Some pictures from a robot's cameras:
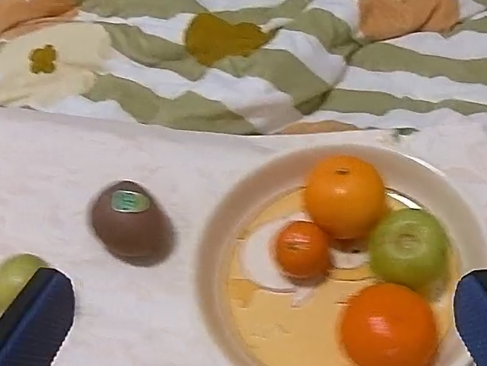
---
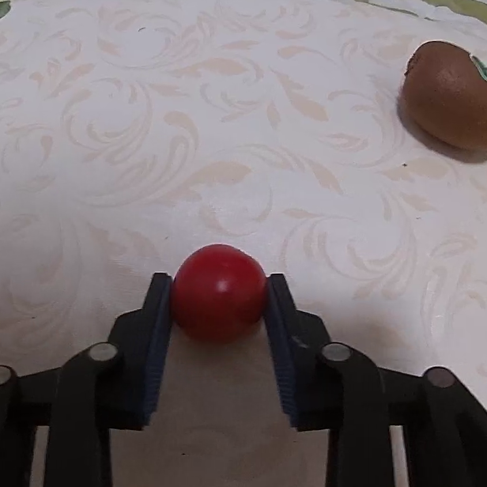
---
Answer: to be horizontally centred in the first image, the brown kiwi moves right.
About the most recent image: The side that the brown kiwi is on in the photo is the right.
